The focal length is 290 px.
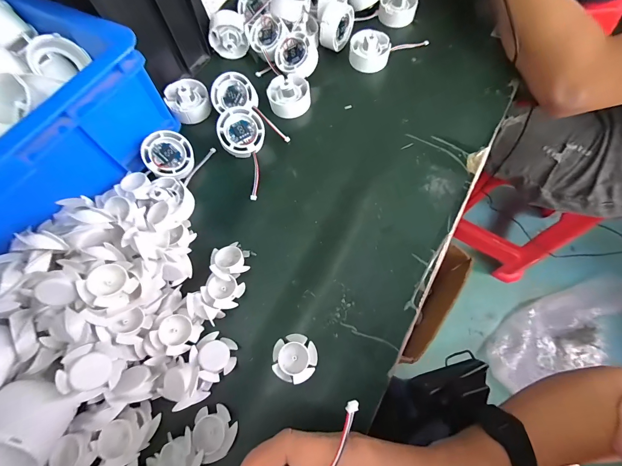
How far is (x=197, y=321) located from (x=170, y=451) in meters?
0.10

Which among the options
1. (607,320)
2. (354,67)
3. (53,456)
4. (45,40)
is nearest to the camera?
(53,456)

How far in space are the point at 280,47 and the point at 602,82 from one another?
383mm

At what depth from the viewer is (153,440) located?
10.08 inches

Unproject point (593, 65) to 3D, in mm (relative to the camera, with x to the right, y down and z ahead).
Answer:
(312, -185, 323)

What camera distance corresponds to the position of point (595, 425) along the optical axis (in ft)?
0.74

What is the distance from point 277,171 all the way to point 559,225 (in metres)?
0.84

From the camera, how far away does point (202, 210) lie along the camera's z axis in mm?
340

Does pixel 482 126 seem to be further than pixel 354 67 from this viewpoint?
No

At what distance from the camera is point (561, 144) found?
55.6cm

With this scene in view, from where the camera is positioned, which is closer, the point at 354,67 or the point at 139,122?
the point at 139,122

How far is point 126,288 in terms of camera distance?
9.50 inches

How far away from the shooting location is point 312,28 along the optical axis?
1.396ft

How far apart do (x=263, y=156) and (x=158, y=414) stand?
0.29 metres

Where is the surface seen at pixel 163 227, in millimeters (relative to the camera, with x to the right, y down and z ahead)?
(-150, -6, 297)

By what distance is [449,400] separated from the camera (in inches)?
9.31

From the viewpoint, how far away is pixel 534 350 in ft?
2.96

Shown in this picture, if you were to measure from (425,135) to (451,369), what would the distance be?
0.876 ft

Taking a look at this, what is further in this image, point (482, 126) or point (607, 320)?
point (607, 320)

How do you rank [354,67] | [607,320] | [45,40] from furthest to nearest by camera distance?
1. [607,320]
2. [354,67]
3. [45,40]

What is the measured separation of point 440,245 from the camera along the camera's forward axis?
310mm

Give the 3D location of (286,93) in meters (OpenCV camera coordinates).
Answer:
(-0.032, -0.179, 0.376)

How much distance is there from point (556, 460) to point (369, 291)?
190mm
